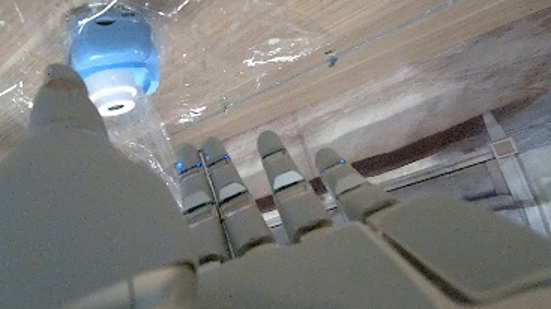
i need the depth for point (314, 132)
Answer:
76.6 centimetres
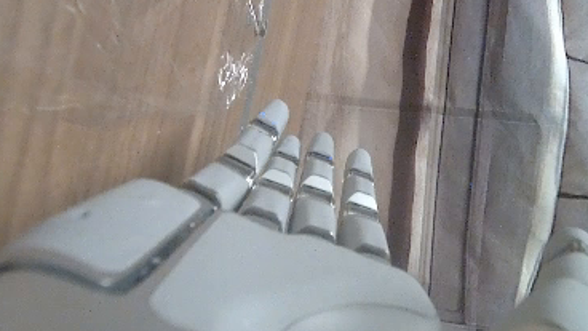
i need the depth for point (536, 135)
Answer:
46.5 centimetres
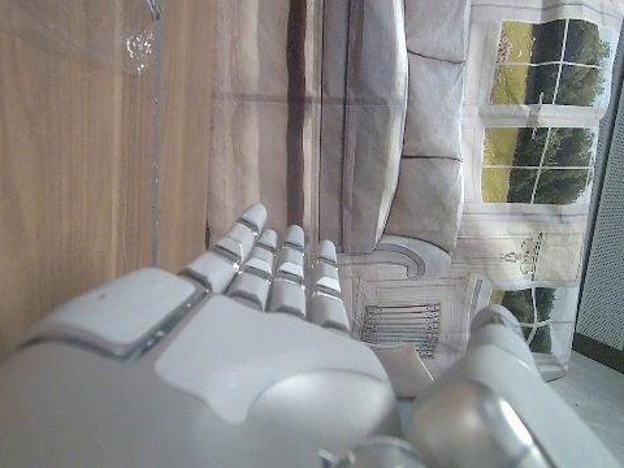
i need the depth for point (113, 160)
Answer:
24.4 centimetres
